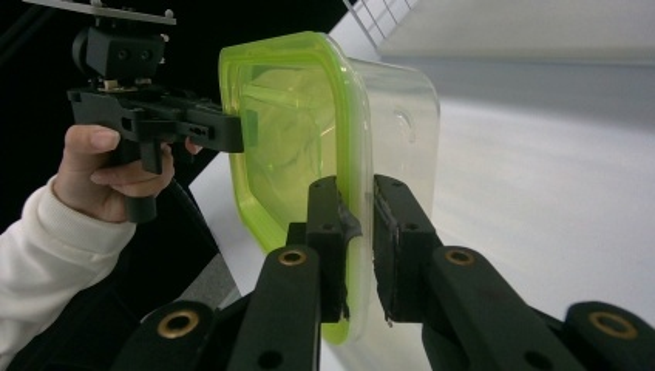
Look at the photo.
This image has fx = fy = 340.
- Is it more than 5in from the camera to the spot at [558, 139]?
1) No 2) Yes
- 2
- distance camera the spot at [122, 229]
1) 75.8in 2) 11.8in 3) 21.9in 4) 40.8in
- 2
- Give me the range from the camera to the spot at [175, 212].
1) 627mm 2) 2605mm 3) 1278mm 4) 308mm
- 3
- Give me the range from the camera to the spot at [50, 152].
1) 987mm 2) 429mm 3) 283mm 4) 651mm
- 1
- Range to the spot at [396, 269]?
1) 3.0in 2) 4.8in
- 1
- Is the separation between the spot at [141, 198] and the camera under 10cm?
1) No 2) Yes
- 1
